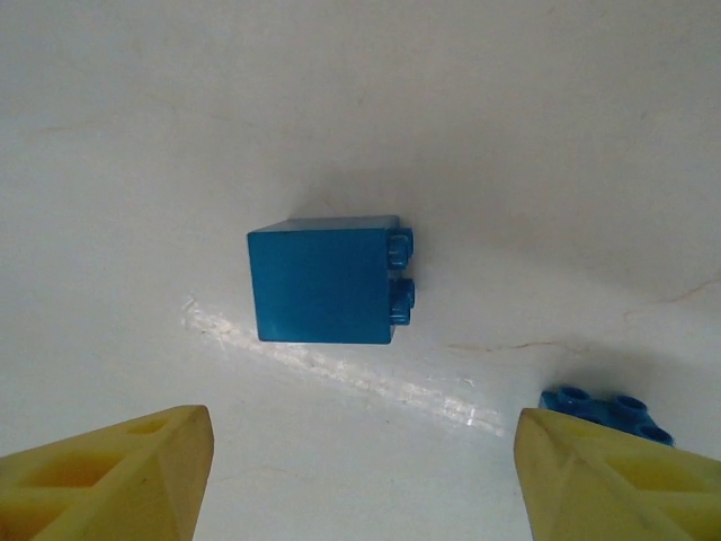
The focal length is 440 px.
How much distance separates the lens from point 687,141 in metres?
0.121

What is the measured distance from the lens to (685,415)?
13.8 centimetres

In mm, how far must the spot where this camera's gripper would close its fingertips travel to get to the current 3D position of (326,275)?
41

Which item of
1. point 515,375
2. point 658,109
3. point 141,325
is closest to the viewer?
point 658,109

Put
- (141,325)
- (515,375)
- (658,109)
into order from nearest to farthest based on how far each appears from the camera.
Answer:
(658,109) → (515,375) → (141,325)

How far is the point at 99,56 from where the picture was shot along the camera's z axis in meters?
0.150

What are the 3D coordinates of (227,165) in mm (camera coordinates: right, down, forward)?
(-44, -36, 150)

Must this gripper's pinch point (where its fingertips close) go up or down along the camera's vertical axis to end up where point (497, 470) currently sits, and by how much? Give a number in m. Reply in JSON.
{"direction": "down", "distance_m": 0.037}

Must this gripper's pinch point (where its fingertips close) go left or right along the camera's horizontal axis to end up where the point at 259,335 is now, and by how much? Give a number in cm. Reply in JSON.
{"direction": "left", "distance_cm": 2.9}

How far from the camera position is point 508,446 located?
152mm

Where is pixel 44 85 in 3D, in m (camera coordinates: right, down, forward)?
(-0.112, -0.066, 0.156)

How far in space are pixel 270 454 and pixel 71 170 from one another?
0.131m

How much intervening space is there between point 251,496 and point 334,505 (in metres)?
0.035

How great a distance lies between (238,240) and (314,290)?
49 mm

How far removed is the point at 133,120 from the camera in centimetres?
15.2

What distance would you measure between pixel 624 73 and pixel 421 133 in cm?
5.7

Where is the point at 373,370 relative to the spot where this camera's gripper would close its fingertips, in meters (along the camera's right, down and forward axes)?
(0.004, 0.001, 0.062)

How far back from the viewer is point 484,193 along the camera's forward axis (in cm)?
13.5

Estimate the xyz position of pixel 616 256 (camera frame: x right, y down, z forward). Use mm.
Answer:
(77, -4, 132)

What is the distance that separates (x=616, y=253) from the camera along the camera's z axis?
0.131 metres

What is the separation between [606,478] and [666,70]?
0.111 metres

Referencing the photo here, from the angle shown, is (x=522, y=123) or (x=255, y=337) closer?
(x=522, y=123)

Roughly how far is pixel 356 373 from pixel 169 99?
0.114 m

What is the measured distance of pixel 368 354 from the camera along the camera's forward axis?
0.508ft

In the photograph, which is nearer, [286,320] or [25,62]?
[286,320]

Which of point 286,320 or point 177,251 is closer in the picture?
point 286,320

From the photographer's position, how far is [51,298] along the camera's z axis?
0.177 m
